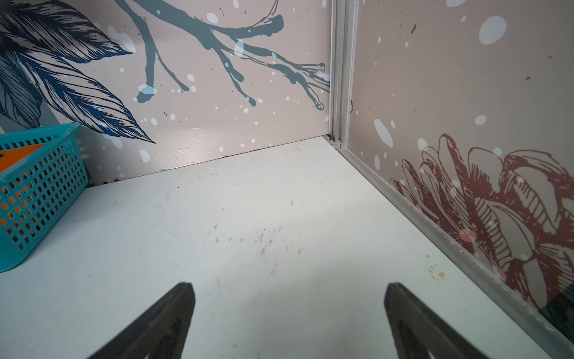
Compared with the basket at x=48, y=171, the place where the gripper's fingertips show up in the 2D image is lower.
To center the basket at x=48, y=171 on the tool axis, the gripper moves 0.372 m left and 0.043 m down.
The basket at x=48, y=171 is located 0.433 m from the end effector's fingertips.
